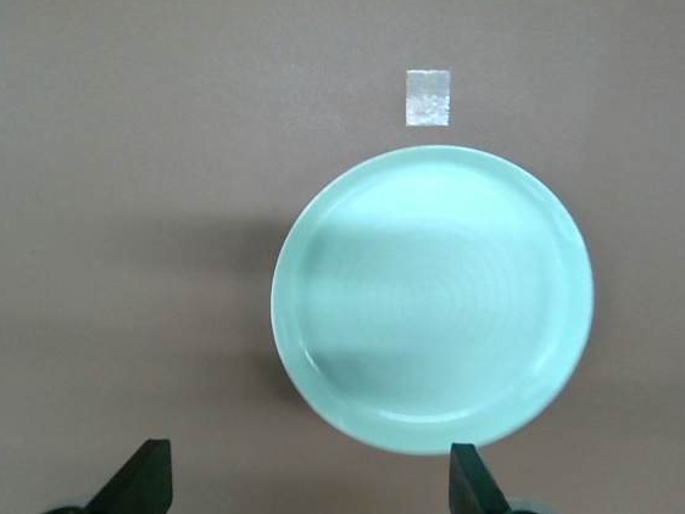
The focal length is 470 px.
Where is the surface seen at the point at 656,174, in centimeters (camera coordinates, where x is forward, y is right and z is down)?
(27.5, 18.3, -4.8)

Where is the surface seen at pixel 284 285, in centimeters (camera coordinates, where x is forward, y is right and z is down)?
(28.0, -3.4, 1.7)

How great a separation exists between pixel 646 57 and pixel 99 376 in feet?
1.242

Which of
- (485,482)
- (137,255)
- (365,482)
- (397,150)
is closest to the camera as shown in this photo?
(485,482)

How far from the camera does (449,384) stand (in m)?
0.298

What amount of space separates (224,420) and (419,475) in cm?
13.6

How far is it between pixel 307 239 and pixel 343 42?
11.1 cm

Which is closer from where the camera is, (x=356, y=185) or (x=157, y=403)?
(x=356, y=185)

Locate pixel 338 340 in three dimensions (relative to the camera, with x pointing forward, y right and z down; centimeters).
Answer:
(29.2, -0.3, 5.2)

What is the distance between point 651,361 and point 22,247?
1.310 ft

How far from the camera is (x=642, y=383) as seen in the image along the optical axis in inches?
11.74

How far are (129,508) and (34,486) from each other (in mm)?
270

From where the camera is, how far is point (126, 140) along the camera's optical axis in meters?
0.275

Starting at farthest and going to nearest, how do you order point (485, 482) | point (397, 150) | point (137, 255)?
1. point (137, 255)
2. point (397, 150)
3. point (485, 482)

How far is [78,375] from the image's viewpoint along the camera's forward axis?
302 millimetres

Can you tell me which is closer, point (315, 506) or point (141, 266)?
point (141, 266)

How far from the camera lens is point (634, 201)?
0.278 m

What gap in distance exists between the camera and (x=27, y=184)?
0.281 meters

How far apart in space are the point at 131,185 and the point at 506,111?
22.2cm

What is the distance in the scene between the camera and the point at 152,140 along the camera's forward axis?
0.904 feet

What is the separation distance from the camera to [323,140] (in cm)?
27.5

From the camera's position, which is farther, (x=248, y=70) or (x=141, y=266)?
(x=141, y=266)

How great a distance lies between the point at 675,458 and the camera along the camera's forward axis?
1.007ft
